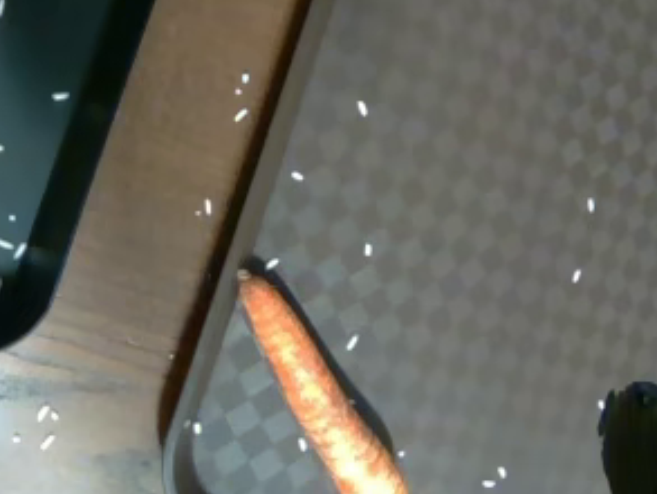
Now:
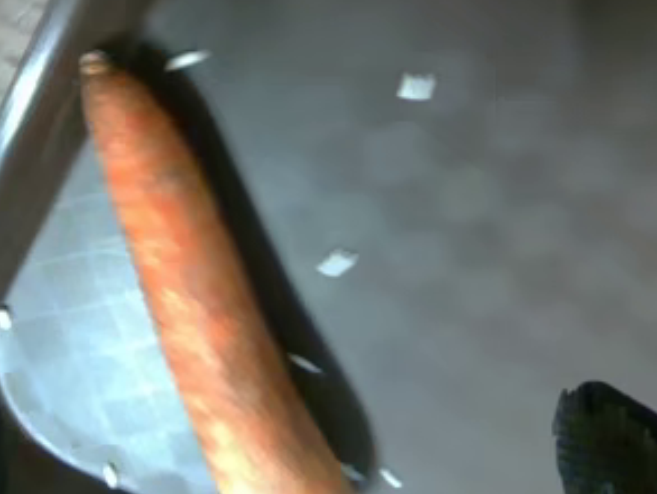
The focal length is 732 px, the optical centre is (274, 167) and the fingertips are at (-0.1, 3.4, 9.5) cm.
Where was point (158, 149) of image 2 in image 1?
[278, 306]
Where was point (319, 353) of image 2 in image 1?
[354, 392]
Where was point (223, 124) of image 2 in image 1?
[293, 288]
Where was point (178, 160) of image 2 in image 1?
[287, 309]
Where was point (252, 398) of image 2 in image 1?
[344, 411]
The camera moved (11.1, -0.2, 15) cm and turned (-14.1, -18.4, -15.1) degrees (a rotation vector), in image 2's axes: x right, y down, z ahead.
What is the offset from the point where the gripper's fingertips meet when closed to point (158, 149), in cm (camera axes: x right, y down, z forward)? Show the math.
In image 1: (278, 306)
Lens distortion: small
With the camera's turn undone = (278, 306) rotated by (14.1, 18.4, 15.1) degrees = (504, 155)
Parallax in x = 504 - 158 = 346 px
Pixels from centre = 504 - 274 = 230 px
Depth = (focal length × move right - pixels from centre × move ahead) / parallax = (732 × 11.1 - 230 × 15) / 346 = (8125.2 - 3450) / 346 = 4675.2 / 346 = 13.5 cm
Right of the camera = (x - centre x) × depth / focal length = (158 - 274) × 13.5 / 732 = -2.1 cm
Down from the camera = (y - centre y) × depth / focal length = (149 - 167) × 13.5 / 732 = -0.3 cm
From the fingertips = (right, down, depth) - fingertips = (-2.1, -0.3, 13.5) - (-0.1, 3.4, 9.5) = (-2.0, -3.7, 4.0) cm
Between the fingers? no
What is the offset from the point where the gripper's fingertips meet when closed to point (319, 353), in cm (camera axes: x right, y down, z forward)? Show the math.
In image 1: (354, 392)
Lens distortion: small
With the camera's turn undone = (354, 392) rotated by (14.1, 18.4, 15.1) degrees = (555, 261)
Parallax in x = 555 - 319 = 236 px
Pixels from centre = 555 - 274 = 281 px
Depth = (focal length × move right - pixels from centre × move ahead) / parallax = (732 × 11.1 - 281 × 15) / 236 = (8125.2 - 4215) / 236 = 3910.2 / 236 = 16.6 cm
Right of the camera = (x - centre x) × depth / focal length = (319 - 274) × 16.6 / 732 = 1.0 cm
Down from the camera = (y - centre y) × depth / focal length = (353 - 167) × 16.6 / 732 = 4.2 cm
From the fingertips = (right, down, depth) - fingertips = (1.0, 4.2, 16.6) - (-0.1, 3.4, 9.5) = (1.1, 0.8, 7.1) cm
Between the fingers? no
